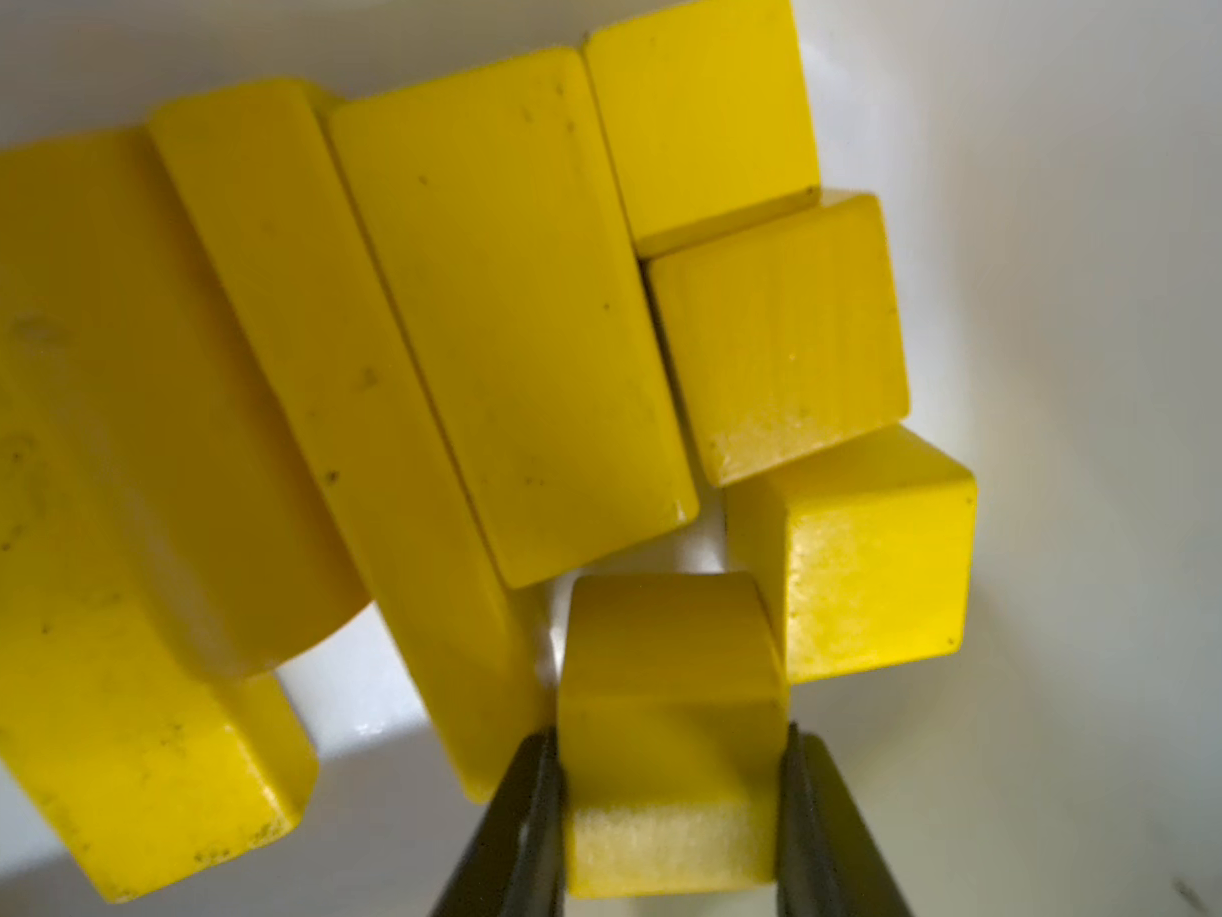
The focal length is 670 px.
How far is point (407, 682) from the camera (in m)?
0.12
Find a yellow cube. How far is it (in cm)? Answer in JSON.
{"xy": [773, 301], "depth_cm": 8.3}
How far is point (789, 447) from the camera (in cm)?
8.9
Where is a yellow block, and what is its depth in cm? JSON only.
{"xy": [673, 697], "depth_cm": 8.6}
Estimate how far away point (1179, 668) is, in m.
0.09
